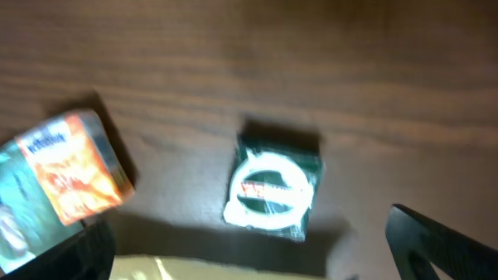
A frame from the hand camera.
Input: lateral offset of the dark green Zam-Buk packet from the end effector's fingertips. I need it in centimeters.
Output: 2.4 cm right
Input: I need the approach-axis distance from the fingertips to the dark green Zam-Buk packet. I need it in centimeters.
Output: 8.3 cm
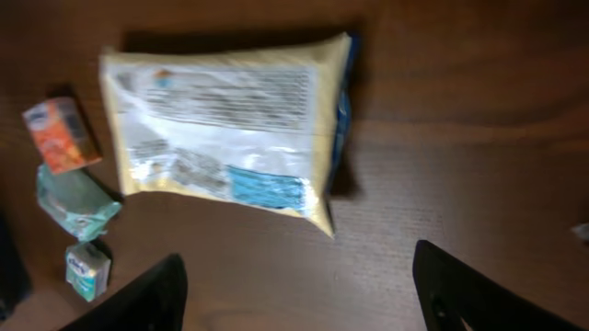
Input: lateral offset of the cream snack bag located at [227, 119] from the end effector's fingertips. I need it in centimeters.
Output: 4.3 cm left
Input: I need the approach-axis distance from the fingertips to the cream snack bag located at [227, 119]. I need it in centimeters.
Output: 11.9 cm
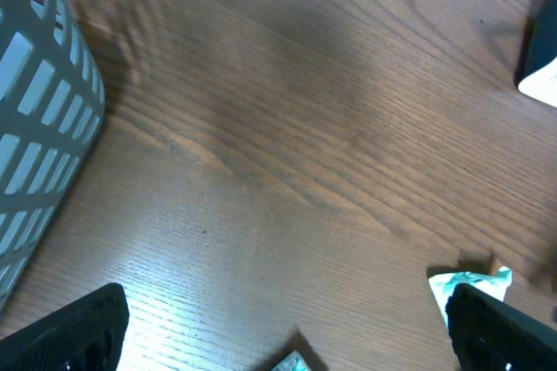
Input: lateral offset of the grey basket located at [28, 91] from the end effector's fingertips. I need it in centimeters.
Output: 10.2 cm left
Input: I need the approach-axis distance from the fingertips to the grey basket. I need it in centimeters.
Output: 6.5 cm
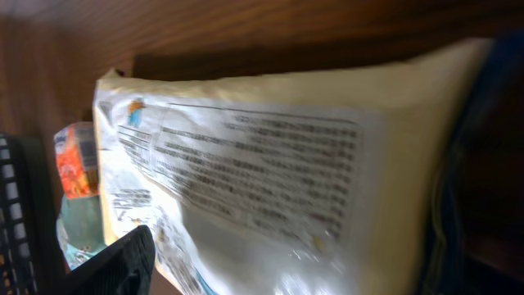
Input: lateral offset of the cream snack bag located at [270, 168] from the end effector's fingertips. I need it in centimeters.
Output: 0.3 cm right
